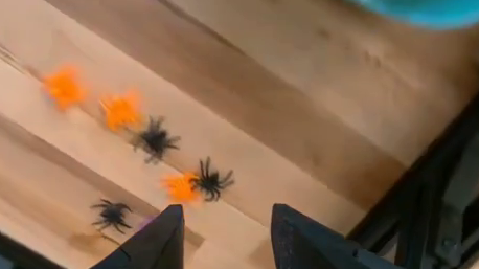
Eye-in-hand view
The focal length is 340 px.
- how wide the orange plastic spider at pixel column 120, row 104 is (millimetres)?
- 24 mm
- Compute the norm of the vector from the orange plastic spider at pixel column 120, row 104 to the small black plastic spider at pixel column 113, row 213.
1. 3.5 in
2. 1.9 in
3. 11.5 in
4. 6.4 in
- 1. 3.5 in
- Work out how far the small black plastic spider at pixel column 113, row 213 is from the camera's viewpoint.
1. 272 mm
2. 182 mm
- 1. 272 mm
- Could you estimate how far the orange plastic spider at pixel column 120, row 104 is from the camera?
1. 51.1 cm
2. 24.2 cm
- 2. 24.2 cm
